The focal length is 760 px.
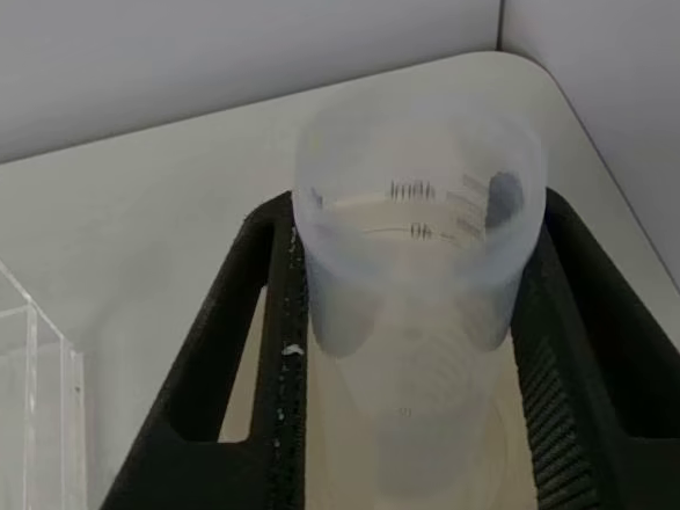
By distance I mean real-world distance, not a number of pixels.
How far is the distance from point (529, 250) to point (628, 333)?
0.019 metres

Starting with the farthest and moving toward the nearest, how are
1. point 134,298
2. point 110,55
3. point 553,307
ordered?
point 110,55 → point 134,298 → point 553,307

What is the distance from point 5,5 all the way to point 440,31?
0.173 m

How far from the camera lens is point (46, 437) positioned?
23.3 centimetres

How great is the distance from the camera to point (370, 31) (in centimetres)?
31.6

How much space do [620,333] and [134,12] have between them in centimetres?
24.2

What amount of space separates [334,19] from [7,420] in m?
0.193

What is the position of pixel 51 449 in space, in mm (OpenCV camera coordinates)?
(-88, 59, 232)

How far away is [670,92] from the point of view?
0.703 feet

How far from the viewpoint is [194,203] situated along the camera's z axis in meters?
0.288

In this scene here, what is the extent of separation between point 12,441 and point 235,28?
0.173 meters

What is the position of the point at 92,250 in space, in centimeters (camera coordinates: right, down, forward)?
(-9.2, -0.2, 27.9)

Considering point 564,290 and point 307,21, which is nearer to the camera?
point 564,290

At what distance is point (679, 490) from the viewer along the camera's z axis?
0.237 feet

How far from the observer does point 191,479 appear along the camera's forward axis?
77 mm

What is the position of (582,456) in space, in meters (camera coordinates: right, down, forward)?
(0.025, 0.021, 0.079)

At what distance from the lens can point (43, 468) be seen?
0.228 meters

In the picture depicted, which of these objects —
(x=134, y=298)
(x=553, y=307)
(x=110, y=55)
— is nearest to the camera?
(x=553, y=307)

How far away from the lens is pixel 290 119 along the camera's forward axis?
1.011 ft

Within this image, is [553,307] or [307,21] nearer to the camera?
[553,307]

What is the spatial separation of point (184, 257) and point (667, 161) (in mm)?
165

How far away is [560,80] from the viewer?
29.1cm
